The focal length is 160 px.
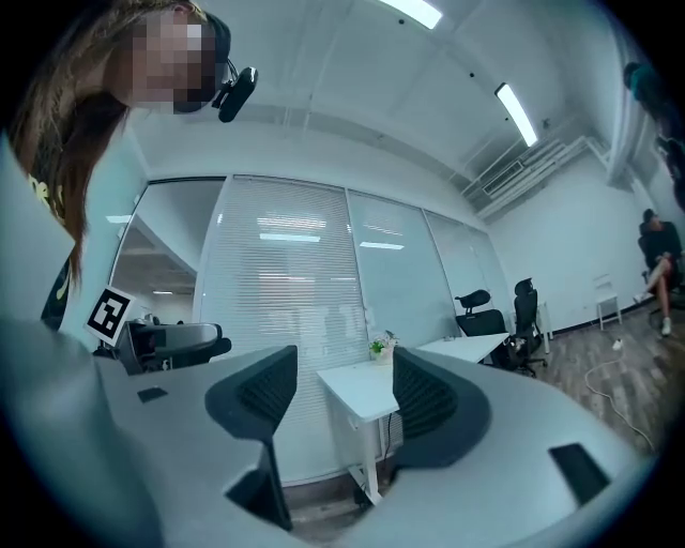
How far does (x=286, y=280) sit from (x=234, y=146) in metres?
1.61

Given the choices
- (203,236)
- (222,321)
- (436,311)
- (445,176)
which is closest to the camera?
(222,321)

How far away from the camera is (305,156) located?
1522 millimetres

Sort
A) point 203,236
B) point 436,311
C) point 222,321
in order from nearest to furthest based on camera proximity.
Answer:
point 222,321
point 203,236
point 436,311

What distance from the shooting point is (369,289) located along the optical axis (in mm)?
1224

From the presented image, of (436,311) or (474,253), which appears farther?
(474,253)

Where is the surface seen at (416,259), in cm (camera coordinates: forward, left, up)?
(155.0, -74.8, 11.1)

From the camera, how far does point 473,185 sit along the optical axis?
2608 millimetres

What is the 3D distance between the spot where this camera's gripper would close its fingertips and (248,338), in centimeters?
95.4

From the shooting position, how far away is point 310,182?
4.627 feet

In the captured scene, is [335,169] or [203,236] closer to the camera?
[203,236]

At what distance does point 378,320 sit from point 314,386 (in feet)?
2.06

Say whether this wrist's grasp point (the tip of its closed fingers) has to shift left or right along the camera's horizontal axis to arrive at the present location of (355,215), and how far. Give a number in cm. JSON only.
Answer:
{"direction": "right", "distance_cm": 12.7}

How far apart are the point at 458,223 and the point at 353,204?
6.487ft

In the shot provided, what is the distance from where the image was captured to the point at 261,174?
123.8cm

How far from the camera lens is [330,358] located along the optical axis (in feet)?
3.08

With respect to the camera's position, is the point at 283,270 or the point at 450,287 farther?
the point at 450,287

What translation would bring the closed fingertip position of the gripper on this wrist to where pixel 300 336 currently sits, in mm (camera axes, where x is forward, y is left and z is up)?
(824, 257, -354)

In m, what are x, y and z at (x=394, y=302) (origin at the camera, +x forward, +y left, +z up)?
(1.265, -0.417, -0.260)

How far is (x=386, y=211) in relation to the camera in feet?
5.46

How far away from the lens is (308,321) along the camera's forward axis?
0.99m

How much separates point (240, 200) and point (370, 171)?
1.53 metres

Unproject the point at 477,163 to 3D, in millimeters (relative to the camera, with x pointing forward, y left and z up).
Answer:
(2145, -2516, 2005)

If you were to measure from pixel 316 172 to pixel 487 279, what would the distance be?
284.0cm

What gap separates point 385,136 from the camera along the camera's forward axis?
77.13 inches

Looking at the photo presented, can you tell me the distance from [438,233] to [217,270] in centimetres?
232.8

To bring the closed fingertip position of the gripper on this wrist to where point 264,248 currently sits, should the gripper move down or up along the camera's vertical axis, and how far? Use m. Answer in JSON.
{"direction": "up", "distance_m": 0.205}
